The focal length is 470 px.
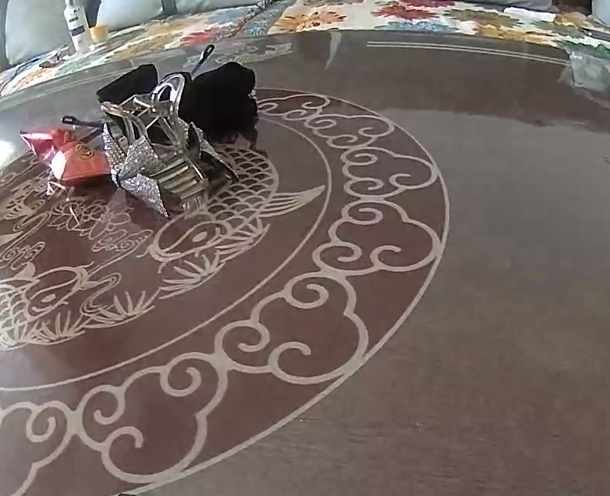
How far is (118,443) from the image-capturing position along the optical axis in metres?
0.135

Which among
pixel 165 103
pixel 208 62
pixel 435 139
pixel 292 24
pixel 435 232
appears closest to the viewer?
pixel 435 232

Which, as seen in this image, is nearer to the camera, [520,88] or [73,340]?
[73,340]

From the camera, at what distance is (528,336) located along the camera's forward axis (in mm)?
149

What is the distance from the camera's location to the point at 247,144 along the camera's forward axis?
281 mm

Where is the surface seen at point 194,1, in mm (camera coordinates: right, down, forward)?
(-297, -670, 1118)

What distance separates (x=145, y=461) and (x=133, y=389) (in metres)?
0.030

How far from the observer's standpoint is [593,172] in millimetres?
231

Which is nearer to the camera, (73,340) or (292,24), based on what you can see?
(73,340)

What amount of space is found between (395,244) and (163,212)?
4.57 inches

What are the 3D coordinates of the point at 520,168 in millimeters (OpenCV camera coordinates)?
(113, -48, 235)

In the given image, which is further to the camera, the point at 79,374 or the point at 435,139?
the point at 435,139

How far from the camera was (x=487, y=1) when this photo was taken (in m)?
1.001

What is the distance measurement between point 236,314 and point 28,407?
8.9 cm

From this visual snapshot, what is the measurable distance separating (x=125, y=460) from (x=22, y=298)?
0.384 feet

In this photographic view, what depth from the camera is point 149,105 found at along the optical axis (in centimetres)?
23.2

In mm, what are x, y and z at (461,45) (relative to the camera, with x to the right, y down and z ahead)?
(147, -211, 429)

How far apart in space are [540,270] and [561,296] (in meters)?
0.015

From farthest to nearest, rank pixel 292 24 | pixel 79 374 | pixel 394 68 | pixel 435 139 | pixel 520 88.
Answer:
pixel 292 24, pixel 394 68, pixel 520 88, pixel 435 139, pixel 79 374

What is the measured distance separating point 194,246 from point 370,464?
0.126m

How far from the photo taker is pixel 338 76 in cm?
36.5

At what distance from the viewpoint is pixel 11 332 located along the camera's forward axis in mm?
184

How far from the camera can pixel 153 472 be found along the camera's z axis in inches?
4.95
